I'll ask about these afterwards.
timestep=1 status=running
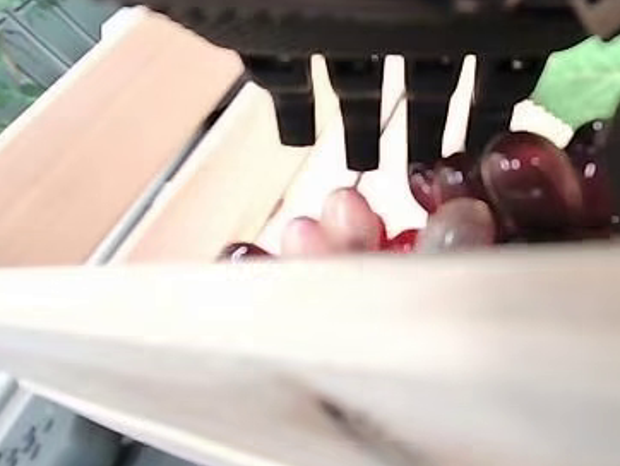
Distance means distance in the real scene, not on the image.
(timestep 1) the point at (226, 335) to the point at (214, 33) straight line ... 43 millimetres
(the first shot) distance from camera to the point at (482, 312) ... 50 millimetres
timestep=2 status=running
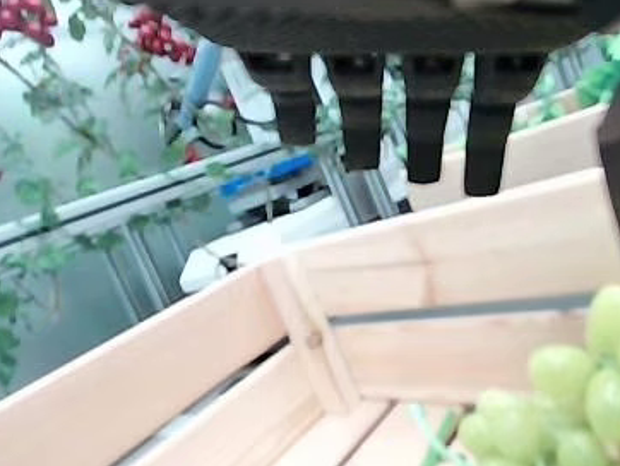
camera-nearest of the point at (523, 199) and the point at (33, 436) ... the point at (523, 199)
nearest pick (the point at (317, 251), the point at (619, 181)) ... the point at (619, 181)
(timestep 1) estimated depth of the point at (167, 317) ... 71 millimetres
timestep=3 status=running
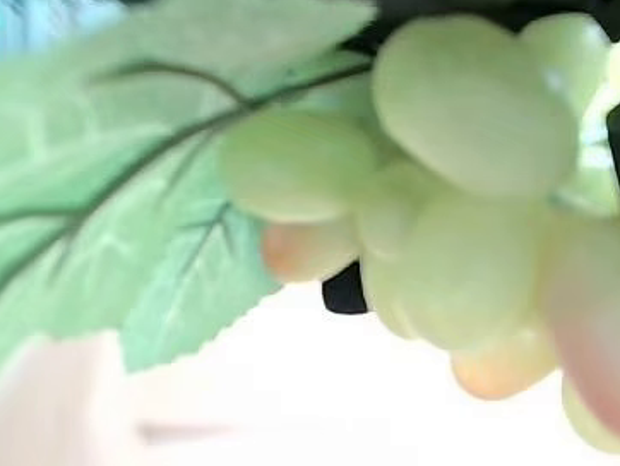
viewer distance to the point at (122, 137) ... 74 millimetres
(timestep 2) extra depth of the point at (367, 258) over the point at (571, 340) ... 89 millimetres
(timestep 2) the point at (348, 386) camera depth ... 403 millimetres
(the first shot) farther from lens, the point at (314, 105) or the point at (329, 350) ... the point at (314, 105)
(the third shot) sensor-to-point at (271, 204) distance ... 77 millimetres
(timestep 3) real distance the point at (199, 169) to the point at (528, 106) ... 48 millimetres
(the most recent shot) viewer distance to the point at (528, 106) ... 59 millimetres
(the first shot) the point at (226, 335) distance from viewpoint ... 66 millimetres
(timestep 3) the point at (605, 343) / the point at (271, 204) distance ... 48 millimetres
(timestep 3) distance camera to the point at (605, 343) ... 61 millimetres
